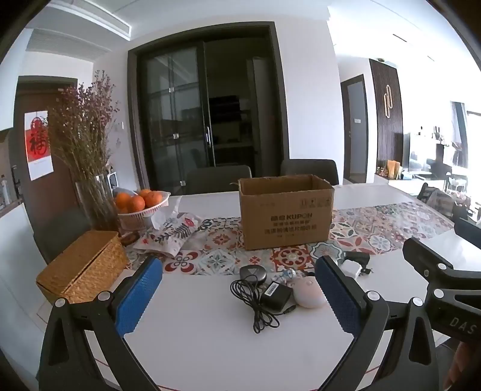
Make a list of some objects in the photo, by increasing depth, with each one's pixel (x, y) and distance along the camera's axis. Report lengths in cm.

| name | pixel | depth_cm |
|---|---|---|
| pink round object | [307, 293] | 28.1 |
| black power adapter | [277, 295] | 28.8 |
| cardboard box | [281, 211] | 41.7 |
| glass vase | [95, 196] | 43.5 |
| floral plastic bag | [168, 240] | 44.4 |
| patterned table runner | [216, 247] | 49.2 |
| orange fruit | [136, 203] | 58.4 |
| white fruit basket | [136, 221] | 59.0 |
| orange fruit | [153, 198] | 63.0 |
| orange fruit | [121, 199] | 64.7 |
| black chair | [222, 179] | 97.6 |
| black chair | [326, 169] | 104.0 |

